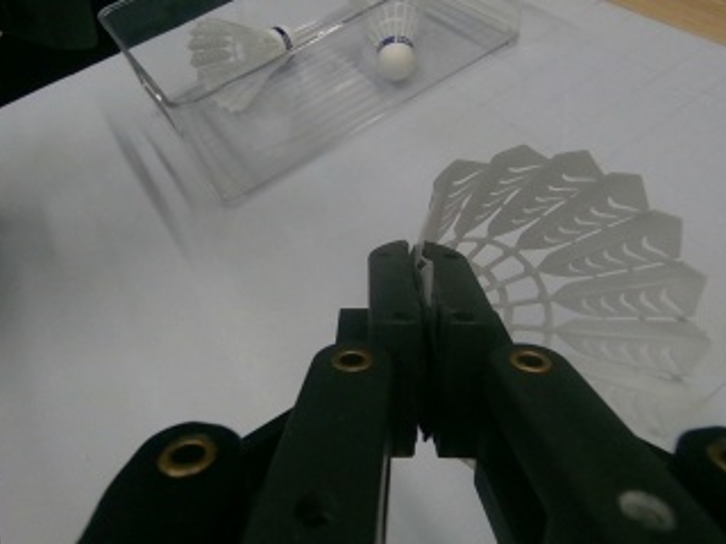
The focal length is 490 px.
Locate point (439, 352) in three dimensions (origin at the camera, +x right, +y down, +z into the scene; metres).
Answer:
(0.012, 0.013, 0.079)

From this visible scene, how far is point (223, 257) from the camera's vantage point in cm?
29.0

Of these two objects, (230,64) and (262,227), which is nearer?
(262,227)

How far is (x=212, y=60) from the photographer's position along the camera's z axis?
360 mm

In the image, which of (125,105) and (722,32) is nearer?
(722,32)

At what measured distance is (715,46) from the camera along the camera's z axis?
1.044 feet

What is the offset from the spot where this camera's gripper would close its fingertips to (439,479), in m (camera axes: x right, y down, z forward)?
(0.020, 0.077, 0.086)

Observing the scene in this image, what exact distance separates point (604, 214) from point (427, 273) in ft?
0.245

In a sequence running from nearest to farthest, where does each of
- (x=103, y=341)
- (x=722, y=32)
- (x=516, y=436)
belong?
(x=516, y=436) < (x=103, y=341) < (x=722, y=32)

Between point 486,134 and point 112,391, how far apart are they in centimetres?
25.9

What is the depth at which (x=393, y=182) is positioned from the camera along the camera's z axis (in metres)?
0.299

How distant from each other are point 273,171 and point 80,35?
0.167m

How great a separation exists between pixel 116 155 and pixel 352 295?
9.07 inches

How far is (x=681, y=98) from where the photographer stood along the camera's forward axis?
297 mm

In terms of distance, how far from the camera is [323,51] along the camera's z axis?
27.7 cm

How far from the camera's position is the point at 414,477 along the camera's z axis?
0.201m

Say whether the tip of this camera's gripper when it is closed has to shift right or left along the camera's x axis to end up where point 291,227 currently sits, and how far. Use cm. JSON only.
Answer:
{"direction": "left", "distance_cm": 5.3}

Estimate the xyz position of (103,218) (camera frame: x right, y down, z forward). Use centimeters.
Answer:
(-17.2, -3.5, 32.8)

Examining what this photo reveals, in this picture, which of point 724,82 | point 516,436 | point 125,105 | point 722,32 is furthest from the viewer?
point 125,105

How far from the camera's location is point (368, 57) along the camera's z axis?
0.309 metres

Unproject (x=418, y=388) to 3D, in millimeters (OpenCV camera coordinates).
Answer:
(9, 19, 79)

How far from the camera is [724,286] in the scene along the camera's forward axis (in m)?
0.222

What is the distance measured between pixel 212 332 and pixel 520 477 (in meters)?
0.223

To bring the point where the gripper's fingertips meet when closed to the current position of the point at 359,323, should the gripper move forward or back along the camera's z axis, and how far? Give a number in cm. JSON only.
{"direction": "back", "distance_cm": 2.2}

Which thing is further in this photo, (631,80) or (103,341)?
(631,80)

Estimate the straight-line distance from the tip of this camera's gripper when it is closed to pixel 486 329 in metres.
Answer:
0.036

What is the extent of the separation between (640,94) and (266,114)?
23.2 cm
